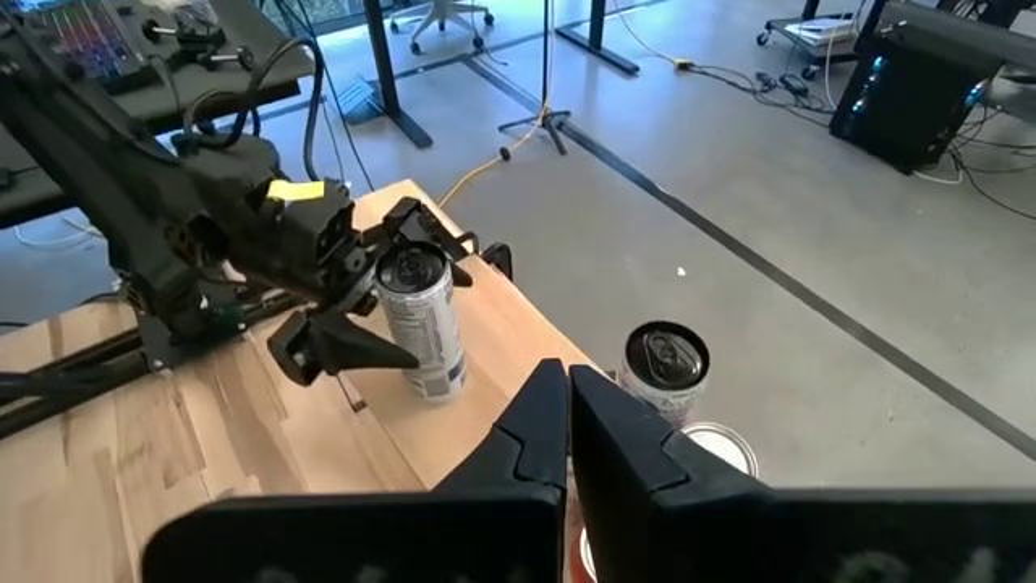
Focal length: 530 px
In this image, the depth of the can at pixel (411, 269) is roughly 40 centimeters.
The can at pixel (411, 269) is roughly 5 centimeters across.
